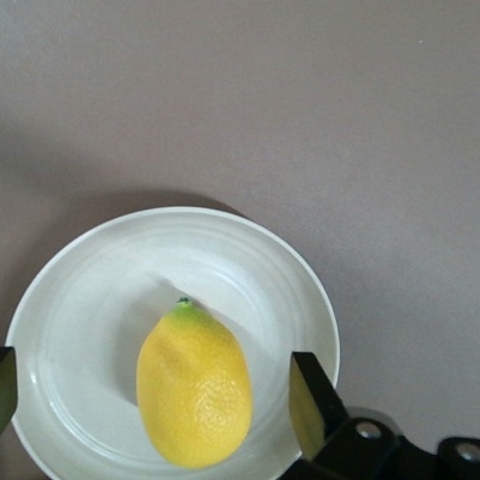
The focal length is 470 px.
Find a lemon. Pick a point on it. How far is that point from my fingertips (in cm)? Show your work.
Where the fingertips would meet: at (154, 373), depth ~ 16.4 cm
Lemon: at (194, 387), depth ~ 23.6 cm
Ahead = object depth - fingertip depth = 23.6 - 16.4 = 7.2 cm
Right of the fingertips ~ 1.6 cm
Down from the fingertips ~ 3.4 cm
Total distance = sqrt(ahead**2 + right**2 + down**2) = sqrt(7.2**2 + 1.6**2 + 3.4**2) = 8.1 cm
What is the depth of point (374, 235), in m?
0.30
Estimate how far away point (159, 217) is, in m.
0.26
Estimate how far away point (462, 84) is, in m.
0.29
